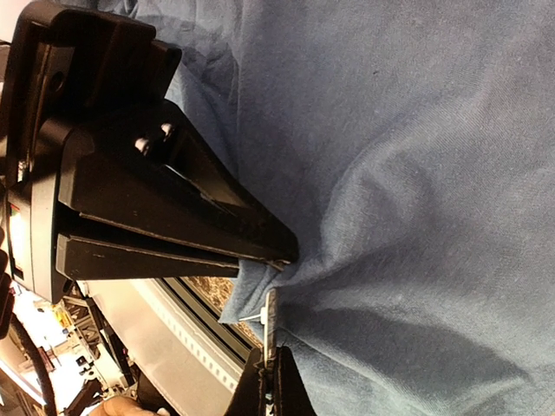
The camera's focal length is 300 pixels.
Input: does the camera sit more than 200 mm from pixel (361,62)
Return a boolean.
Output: false
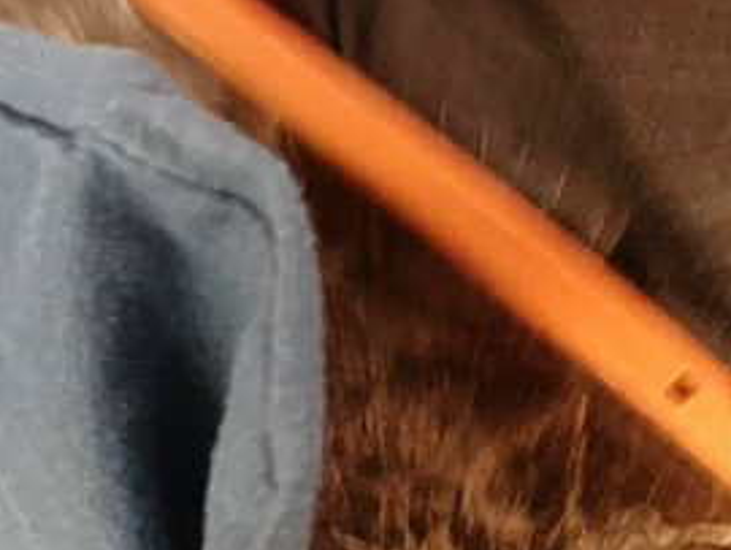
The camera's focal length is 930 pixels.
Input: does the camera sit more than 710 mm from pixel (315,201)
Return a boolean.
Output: false
